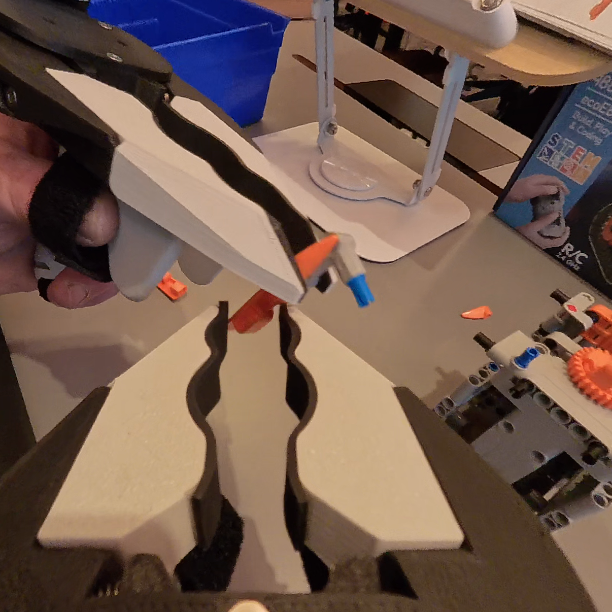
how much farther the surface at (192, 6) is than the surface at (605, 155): 0.13 metres
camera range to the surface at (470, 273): 0.39 metres
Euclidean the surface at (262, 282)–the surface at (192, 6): 0.53 metres
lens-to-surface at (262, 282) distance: 0.12 metres
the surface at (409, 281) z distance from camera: 0.36 metres
